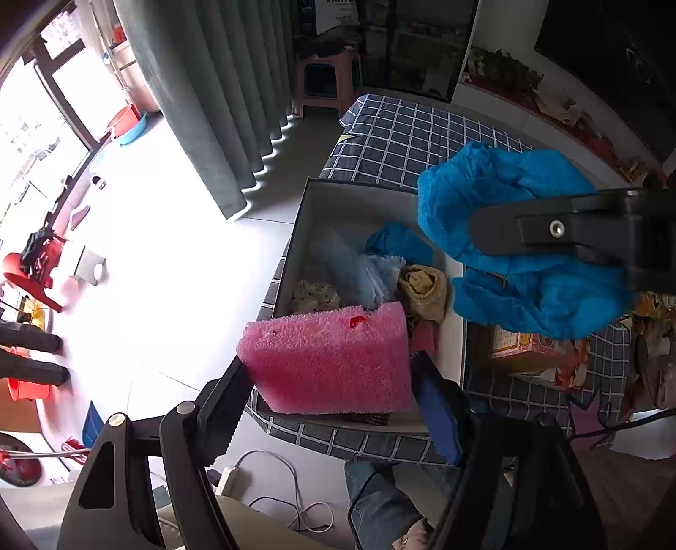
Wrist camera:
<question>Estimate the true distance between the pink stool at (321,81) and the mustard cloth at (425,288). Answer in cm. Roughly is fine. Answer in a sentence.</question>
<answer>The direct distance between the pink stool at (321,81) and the mustard cloth at (425,288) works out to 136 cm.</answer>
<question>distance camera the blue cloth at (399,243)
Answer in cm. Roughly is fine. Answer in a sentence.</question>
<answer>Measured from the camera, the blue cloth at (399,243) is 32 cm away.</answer>
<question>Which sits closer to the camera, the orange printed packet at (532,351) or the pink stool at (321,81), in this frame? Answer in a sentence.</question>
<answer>Of the orange printed packet at (532,351) and the pink stool at (321,81), the shallower in depth is the orange printed packet.</answer>
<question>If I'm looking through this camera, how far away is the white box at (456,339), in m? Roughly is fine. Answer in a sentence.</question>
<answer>Relative to the camera, the white box at (456,339) sits at a depth of 0.26 m.</answer>
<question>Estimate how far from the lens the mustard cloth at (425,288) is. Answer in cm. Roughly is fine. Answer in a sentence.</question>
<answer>From where the picture was taken, the mustard cloth at (425,288) is about 28 cm away.</answer>
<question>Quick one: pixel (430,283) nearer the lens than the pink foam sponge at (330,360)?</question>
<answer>no</answer>
